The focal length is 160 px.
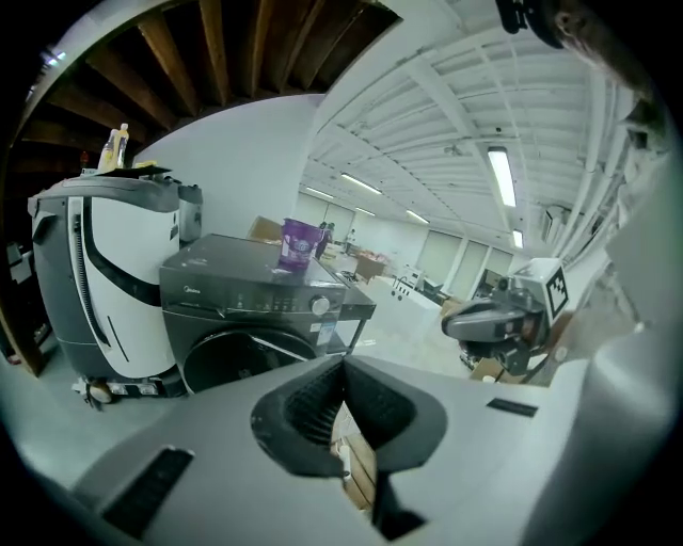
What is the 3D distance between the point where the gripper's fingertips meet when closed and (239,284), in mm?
415

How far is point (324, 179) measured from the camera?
4873 millimetres

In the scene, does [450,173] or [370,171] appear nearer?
[450,173]

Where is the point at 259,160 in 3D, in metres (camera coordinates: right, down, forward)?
(-0.838, -1.197, 1.370)

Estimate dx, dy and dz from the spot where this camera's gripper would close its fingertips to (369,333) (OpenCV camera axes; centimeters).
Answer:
(46.5, 88.5, 235.0)

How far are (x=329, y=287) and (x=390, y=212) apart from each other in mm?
6200

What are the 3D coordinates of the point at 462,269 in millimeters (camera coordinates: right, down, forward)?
(4098, -182, 4627)

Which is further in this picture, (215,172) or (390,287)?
(390,287)

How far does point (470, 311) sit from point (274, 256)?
2.369 ft

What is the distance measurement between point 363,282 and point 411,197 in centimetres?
279.6

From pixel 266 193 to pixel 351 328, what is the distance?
212.6cm

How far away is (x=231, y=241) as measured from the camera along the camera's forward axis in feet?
2.39

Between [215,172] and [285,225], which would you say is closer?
[285,225]

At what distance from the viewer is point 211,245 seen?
0.58 m

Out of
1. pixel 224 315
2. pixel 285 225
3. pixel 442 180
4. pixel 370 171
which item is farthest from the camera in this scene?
pixel 370 171

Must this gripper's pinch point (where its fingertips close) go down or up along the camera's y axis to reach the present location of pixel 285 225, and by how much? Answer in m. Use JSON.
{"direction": "up", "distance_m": 0.260}

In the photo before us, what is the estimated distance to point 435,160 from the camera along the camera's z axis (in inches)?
82.23

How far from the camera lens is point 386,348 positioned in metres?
2.16

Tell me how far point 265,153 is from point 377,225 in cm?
540.2

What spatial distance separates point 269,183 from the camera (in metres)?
1.52

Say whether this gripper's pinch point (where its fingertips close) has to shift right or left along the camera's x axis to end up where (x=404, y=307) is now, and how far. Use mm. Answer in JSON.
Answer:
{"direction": "right", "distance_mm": 1204}

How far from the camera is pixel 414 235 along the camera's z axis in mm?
5853

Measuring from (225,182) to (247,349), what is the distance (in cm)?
166.9

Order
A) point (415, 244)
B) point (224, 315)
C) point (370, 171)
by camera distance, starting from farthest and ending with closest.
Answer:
point (415, 244)
point (370, 171)
point (224, 315)

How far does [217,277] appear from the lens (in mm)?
376

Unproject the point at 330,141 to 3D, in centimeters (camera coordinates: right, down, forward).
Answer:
(-19.0, -258.8, 258.4)

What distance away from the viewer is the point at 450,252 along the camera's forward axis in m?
4.92
